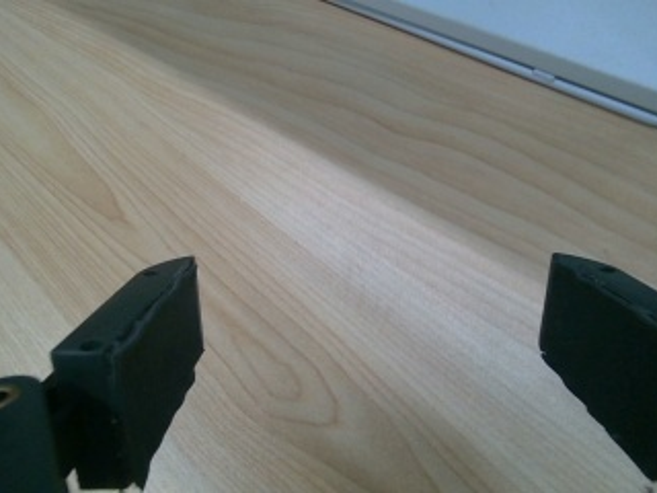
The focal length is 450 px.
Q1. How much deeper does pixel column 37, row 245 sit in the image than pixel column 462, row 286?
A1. Roughly 1.1in

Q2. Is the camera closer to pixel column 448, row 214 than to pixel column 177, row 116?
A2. Yes

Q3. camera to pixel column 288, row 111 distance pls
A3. Roughly 8.7in

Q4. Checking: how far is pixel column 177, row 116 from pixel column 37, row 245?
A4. Roughly 3.5in

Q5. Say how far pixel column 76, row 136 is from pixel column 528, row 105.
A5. Roughly 8.7in

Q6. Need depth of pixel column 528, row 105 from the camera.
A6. Roughly 8.1in

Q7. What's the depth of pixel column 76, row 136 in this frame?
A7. Roughly 8.8in

